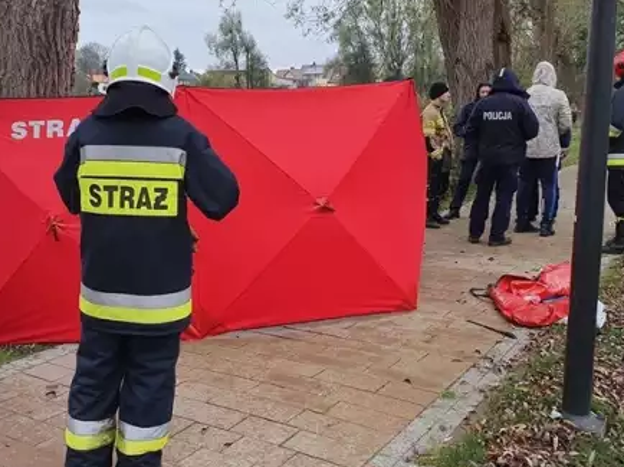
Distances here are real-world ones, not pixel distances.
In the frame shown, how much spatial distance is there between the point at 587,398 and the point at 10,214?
3.72m

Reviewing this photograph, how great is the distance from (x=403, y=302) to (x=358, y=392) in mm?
1696

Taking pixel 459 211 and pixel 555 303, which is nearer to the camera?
pixel 555 303

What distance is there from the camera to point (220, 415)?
411 cm

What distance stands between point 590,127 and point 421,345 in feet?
6.82

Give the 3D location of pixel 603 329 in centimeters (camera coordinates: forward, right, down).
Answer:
(582, 218, 72)

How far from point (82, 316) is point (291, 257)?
2.42 meters

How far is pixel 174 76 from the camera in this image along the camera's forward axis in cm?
321

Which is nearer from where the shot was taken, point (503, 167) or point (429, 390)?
point (429, 390)

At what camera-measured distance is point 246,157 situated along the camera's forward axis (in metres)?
5.33

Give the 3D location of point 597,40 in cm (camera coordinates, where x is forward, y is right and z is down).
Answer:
(374, 140, -95)

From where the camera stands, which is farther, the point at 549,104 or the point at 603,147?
the point at 549,104

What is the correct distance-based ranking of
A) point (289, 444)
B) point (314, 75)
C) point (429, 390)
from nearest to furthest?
1. point (289, 444)
2. point (429, 390)
3. point (314, 75)

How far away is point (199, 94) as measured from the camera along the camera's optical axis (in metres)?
5.24

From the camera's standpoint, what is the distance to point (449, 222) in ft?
33.6

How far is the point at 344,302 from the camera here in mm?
5812

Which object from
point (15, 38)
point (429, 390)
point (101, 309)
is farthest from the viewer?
point (15, 38)

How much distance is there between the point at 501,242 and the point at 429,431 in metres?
4.95

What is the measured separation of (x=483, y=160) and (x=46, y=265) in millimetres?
5116

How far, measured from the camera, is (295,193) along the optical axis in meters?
5.43

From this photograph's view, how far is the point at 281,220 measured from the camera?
542 cm

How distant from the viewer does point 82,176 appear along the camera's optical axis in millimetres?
3139

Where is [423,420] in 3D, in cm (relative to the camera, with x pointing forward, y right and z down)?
(412, 59, 100)
